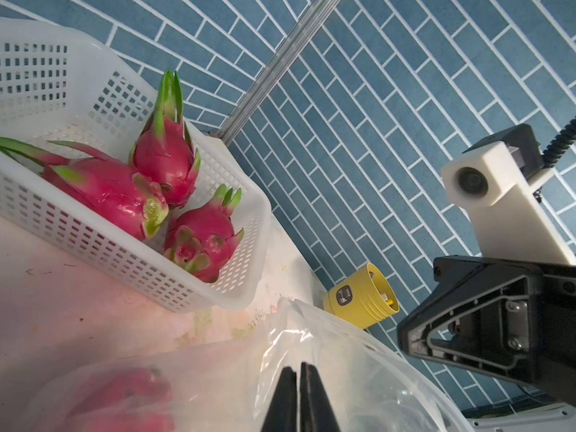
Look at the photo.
Query: need to line the fingers up with the dragon fruit near [201, 240], which way, left or right? Tell me briefly.
Result: Confirmed: left.
Query: I need the distance from the fingertips to the white basket near [48, 86]. Answer in a sentence.
Result: The white basket near [48, 86] is 44.6 centimeters away.
Query: Distance from the jaw tips to the dragon fruit near [201, 240] along the approach axis? Tell me briefly.
Result: 19.7 centimeters along the approach axis.
